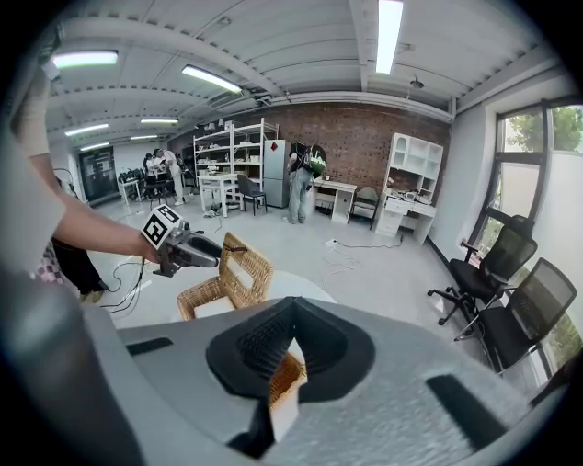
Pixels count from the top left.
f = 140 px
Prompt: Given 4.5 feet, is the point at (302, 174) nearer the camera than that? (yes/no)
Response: No.

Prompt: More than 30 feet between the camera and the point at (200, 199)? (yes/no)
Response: No.

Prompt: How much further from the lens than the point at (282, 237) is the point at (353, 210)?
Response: 2.6 feet.

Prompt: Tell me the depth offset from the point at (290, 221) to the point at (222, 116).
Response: 3.0 feet.

